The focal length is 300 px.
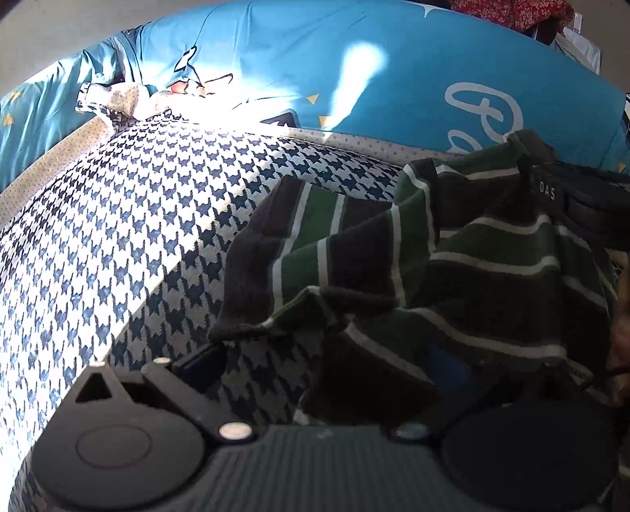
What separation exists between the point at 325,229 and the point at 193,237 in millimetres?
106

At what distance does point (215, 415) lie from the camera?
2.53 inches

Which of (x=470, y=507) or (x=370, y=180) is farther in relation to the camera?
(x=370, y=180)

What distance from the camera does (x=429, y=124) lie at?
0.849 feet

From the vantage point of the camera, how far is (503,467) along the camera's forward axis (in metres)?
0.039

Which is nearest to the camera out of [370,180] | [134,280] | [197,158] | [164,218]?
[134,280]

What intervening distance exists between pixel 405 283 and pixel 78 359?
23.6 cm

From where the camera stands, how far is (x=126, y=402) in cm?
6.2

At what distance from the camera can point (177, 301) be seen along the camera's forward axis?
19.1 cm

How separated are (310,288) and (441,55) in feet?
0.867

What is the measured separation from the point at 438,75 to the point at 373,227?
0.186m

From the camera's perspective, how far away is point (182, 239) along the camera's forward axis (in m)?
0.225

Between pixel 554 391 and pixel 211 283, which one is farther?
pixel 211 283

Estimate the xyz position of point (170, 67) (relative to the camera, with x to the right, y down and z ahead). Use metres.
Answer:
(-0.233, -0.307, 0.369)

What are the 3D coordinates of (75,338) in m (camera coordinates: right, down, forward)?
(-0.181, 0.058, 0.165)

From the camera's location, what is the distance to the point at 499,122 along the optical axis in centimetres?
23.0

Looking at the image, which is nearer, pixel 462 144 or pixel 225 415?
pixel 225 415

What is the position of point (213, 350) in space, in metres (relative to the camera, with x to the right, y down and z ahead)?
(-0.042, 0.038, 0.113)

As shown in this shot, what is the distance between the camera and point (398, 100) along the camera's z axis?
0.868ft

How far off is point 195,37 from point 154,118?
0.147 meters

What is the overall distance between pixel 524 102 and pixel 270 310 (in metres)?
0.298

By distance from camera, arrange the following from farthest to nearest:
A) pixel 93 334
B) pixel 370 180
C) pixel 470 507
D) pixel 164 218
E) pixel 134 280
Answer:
1. pixel 370 180
2. pixel 164 218
3. pixel 134 280
4. pixel 93 334
5. pixel 470 507

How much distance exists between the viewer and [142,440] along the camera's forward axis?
50mm
